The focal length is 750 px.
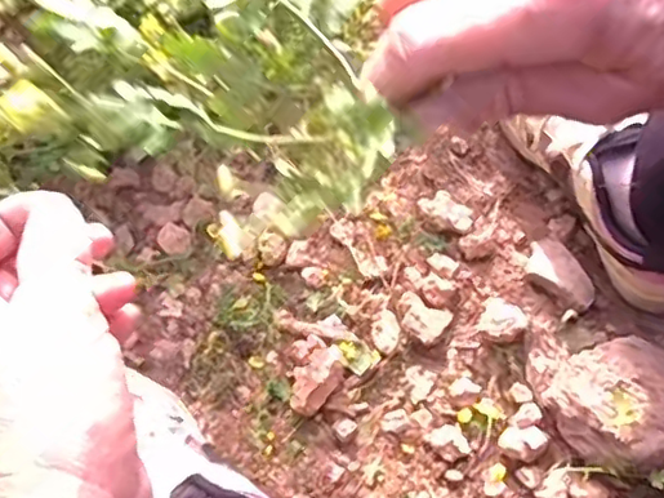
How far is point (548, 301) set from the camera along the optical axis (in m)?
0.578

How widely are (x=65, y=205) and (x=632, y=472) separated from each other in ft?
1.378

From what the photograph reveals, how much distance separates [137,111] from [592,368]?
374mm

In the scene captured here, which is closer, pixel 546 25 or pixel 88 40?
pixel 546 25

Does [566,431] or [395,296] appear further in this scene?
[395,296]

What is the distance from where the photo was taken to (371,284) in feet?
1.957

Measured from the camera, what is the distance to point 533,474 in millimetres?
539

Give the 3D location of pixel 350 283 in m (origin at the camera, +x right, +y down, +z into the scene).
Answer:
(0.015, 0.028, 0.604)

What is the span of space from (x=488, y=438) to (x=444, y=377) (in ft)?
0.180

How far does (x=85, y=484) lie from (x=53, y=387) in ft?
0.089

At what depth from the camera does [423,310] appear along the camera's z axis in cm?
57.9

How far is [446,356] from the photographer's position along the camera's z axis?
1.893ft

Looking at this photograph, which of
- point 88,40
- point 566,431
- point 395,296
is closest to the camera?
point 88,40

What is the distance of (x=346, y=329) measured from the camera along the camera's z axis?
1.934 ft

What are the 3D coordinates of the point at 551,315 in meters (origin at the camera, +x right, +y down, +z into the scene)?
(0.170, 0.052, 0.577)

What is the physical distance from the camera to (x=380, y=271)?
1.955 ft

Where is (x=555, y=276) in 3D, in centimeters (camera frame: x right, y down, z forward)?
(17.3, 2.1, 57.5)

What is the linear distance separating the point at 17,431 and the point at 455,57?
149mm

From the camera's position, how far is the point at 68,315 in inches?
8.69

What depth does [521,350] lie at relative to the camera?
0.570 metres

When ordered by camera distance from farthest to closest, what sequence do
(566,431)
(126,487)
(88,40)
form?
1. (566,431)
2. (88,40)
3. (126,487)

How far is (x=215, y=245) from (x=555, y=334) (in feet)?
0.925

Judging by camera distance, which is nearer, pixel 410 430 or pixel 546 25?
pixel 546 25
